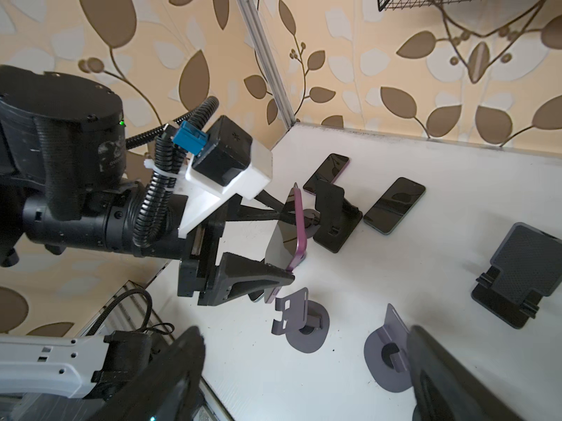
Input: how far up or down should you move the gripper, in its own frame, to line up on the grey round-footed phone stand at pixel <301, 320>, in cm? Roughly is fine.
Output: 22 down
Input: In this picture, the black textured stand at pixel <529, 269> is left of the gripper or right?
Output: right
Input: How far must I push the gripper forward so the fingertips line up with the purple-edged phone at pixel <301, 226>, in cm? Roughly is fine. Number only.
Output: 15
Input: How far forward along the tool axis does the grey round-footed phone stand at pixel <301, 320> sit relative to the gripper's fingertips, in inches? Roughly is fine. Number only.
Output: 7
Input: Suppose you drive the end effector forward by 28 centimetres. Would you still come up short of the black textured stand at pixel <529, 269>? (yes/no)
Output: no
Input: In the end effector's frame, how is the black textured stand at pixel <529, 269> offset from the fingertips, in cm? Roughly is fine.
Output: 29 right; 12 down; 18 forward
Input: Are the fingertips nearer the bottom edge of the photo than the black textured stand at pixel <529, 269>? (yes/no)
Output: yes
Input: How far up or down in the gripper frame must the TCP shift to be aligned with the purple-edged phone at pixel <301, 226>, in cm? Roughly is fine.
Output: 4 down
